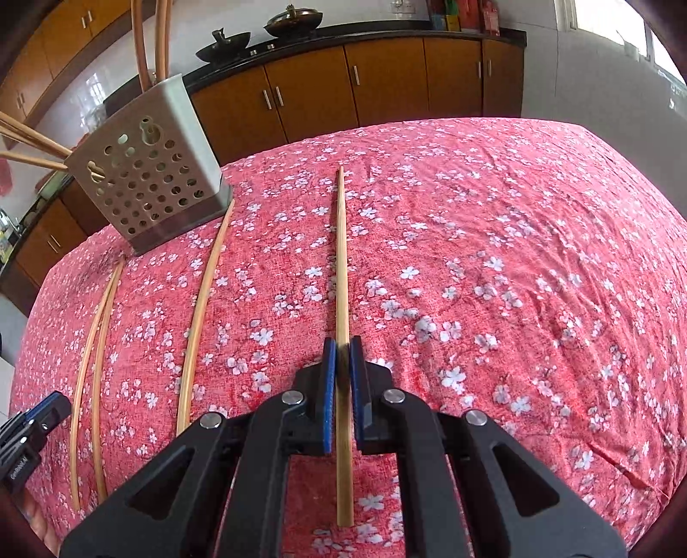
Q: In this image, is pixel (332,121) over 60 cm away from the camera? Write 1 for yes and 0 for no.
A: 1
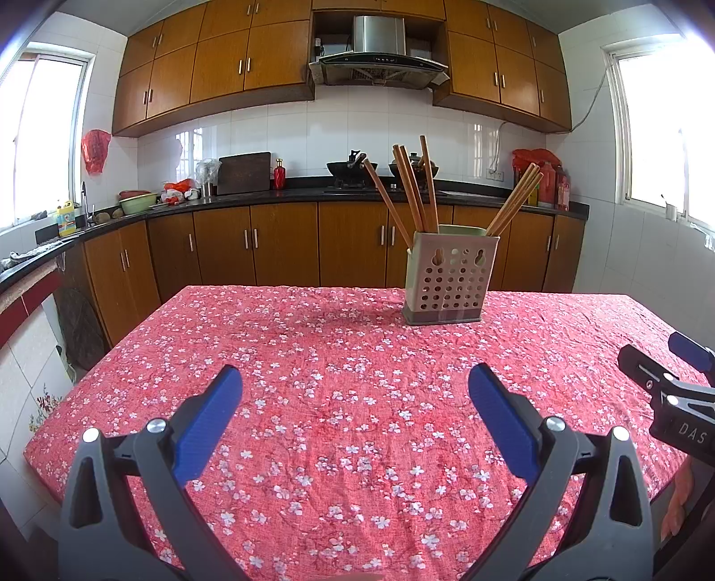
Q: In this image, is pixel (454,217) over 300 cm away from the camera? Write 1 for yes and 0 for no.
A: 0
